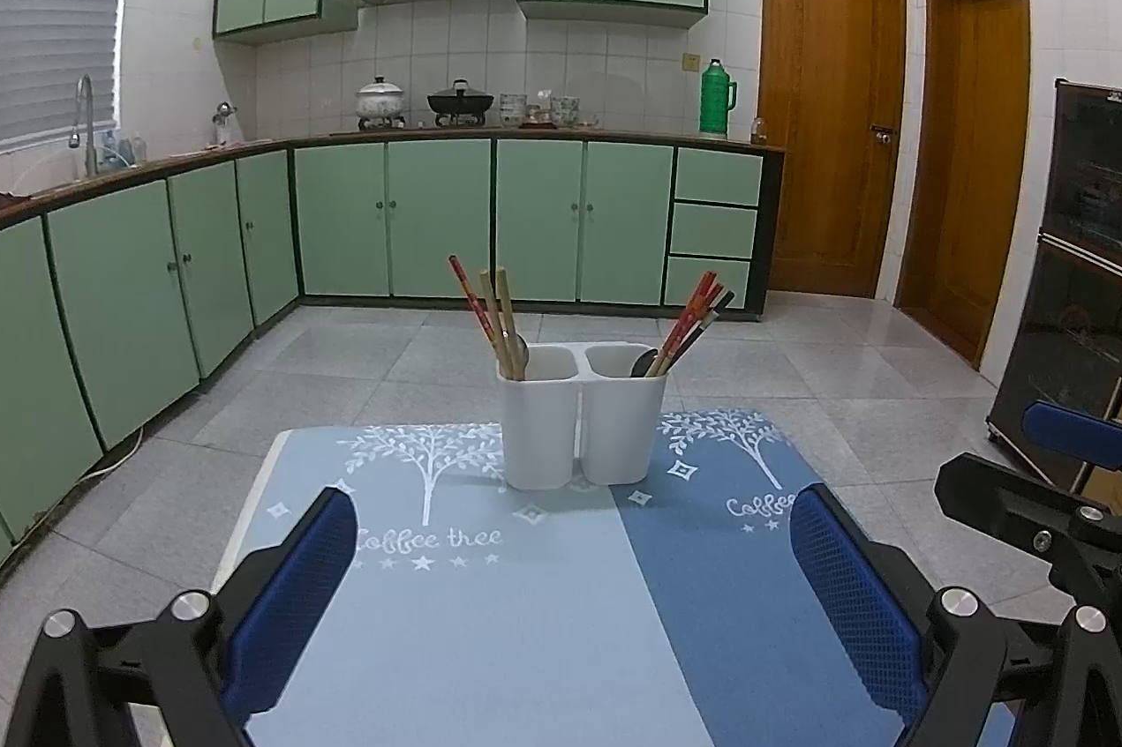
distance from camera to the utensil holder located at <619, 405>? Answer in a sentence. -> From where the picture was taken, the utensil holder located at <619, 405> is about 475 mm away.
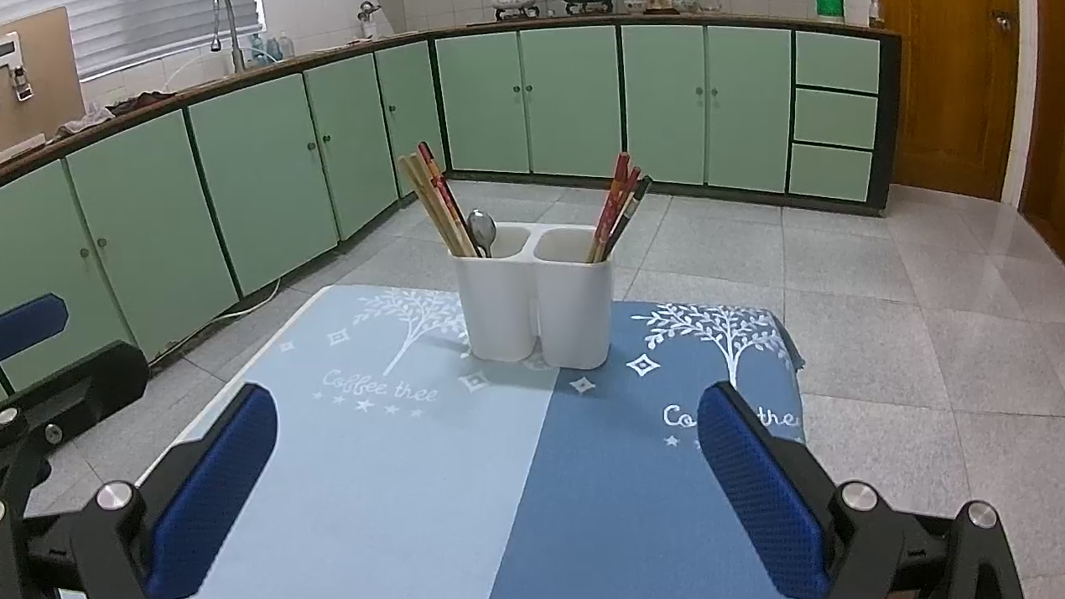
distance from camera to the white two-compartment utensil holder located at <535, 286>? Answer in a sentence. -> From where the picture was taken, the white two-compartment utensil holder located at <535, 286> is about 465 mm away.
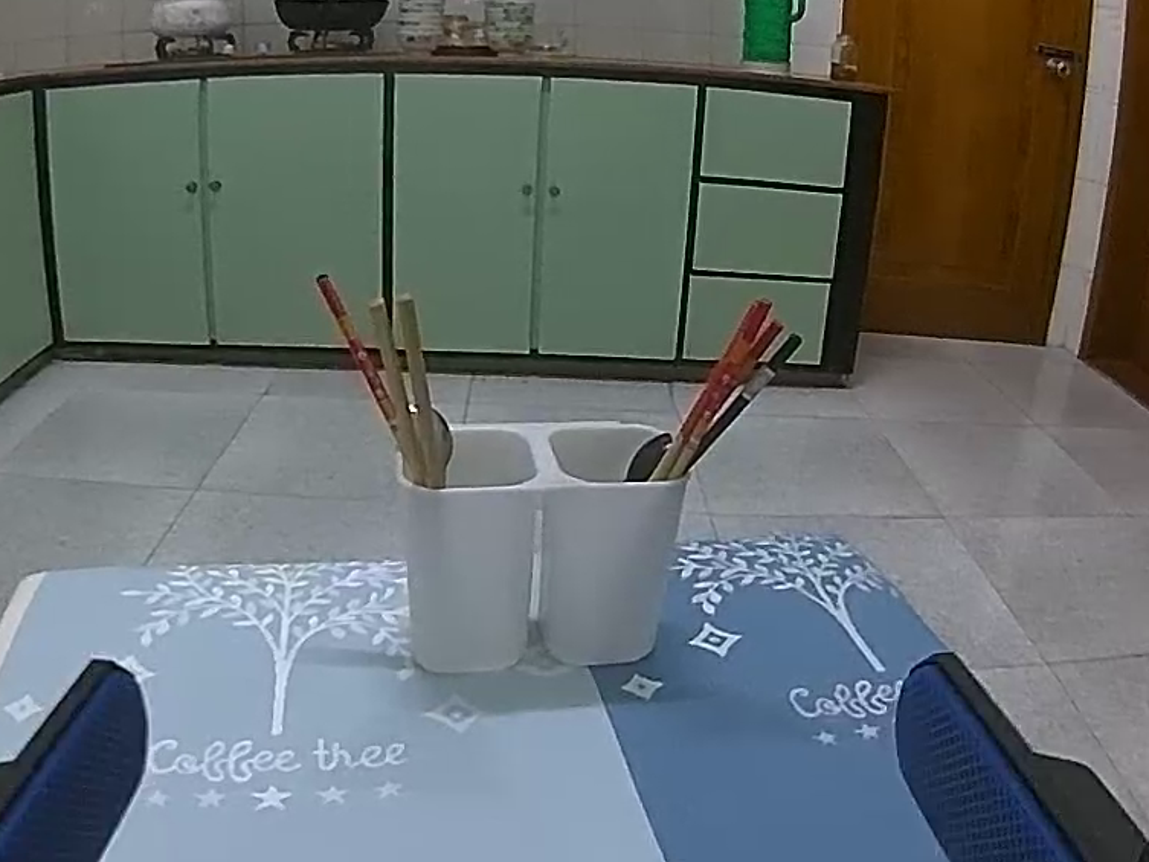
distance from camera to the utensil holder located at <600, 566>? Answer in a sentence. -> From where the picture was taken, the utensil holder located at <600, 566> is about 493 mm away.
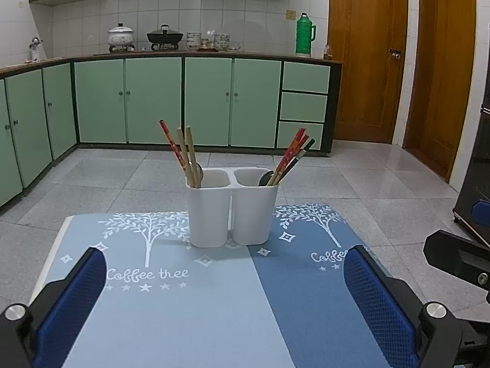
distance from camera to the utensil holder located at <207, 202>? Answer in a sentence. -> From where the picture was taken, the utensil holder located at <207, 202> is about 466 mm away.
